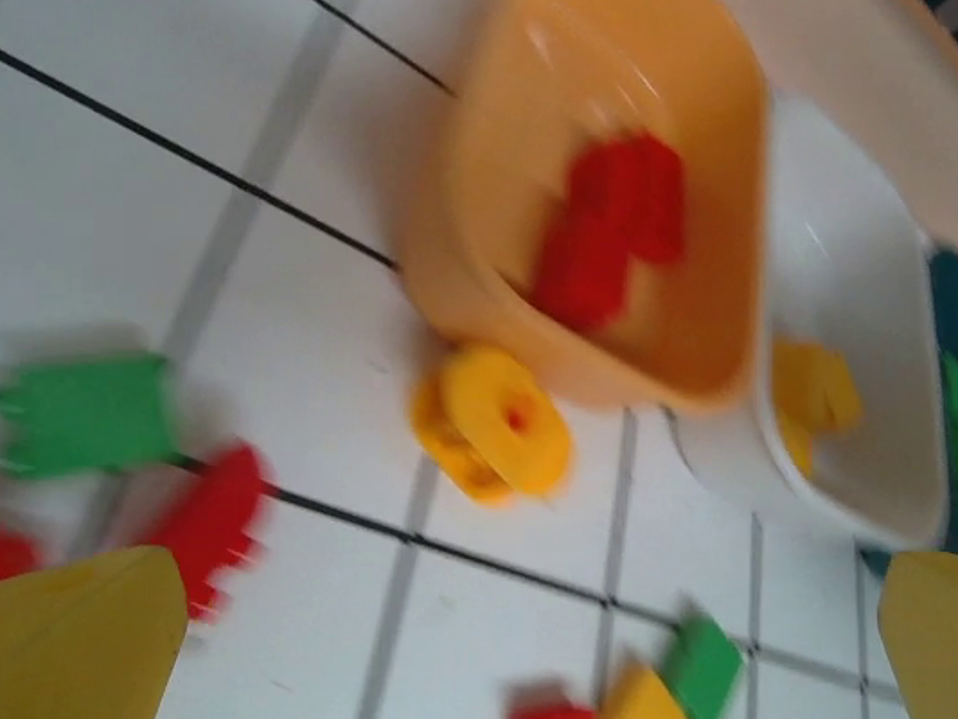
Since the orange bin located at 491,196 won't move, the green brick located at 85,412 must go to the right in the image to meet it.
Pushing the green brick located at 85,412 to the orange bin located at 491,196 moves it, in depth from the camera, farther
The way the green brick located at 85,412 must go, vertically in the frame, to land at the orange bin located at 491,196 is up.
